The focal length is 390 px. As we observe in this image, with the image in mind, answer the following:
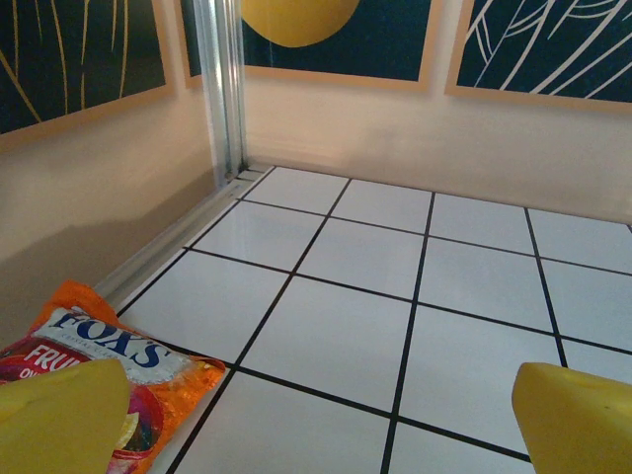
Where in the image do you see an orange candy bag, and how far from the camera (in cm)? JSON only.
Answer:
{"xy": [118, 348], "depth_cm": 20.9}

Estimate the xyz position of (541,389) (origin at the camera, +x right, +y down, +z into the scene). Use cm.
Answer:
(4.9, 3.3, 8.4)

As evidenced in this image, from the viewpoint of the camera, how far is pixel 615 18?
35.7cm

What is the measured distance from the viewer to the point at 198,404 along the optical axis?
0.219 metres

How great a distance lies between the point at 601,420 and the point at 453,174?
43.4 cm

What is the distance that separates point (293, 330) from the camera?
26.9 cm

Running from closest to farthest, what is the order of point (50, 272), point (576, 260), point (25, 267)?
1. point (25, 267)
2. point (50, 272)
3. point (576, 260)

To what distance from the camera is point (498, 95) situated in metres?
0.416

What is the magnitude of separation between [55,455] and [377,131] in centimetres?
45.6

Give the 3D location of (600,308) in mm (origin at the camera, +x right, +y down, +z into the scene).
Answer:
(219, 53, 296)

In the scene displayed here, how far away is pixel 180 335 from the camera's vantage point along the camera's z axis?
0.859ft

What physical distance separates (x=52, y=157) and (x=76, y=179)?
0.028 meters

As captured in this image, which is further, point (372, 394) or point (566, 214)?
point (566, 214)

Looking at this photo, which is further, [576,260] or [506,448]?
[576,260]

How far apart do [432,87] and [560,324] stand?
0.281m

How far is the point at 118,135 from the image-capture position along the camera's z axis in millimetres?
367

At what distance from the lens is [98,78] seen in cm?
33.3

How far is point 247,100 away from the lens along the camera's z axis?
508 mm
